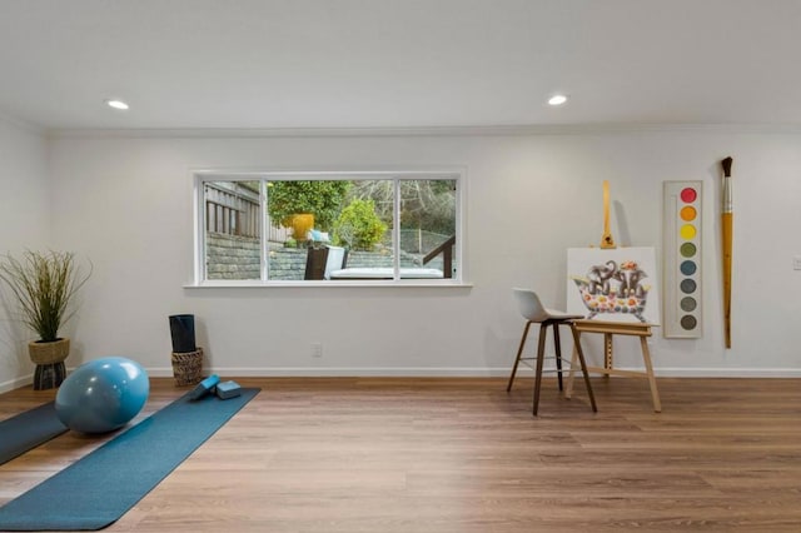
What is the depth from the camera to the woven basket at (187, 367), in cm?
323.8
